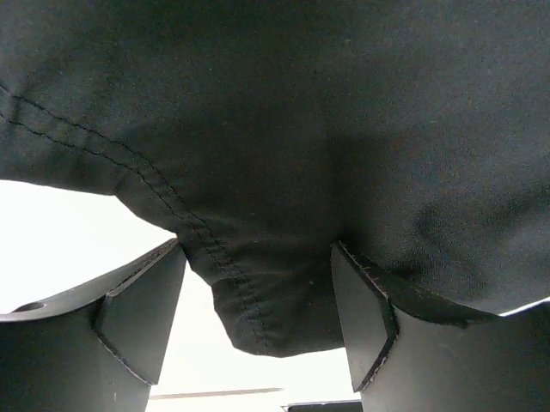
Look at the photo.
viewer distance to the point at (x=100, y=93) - 0.096 metres
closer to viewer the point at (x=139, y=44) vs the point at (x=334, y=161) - the point at (x=139, y=44)
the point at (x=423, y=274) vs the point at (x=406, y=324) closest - the point at (x=406, y=324)
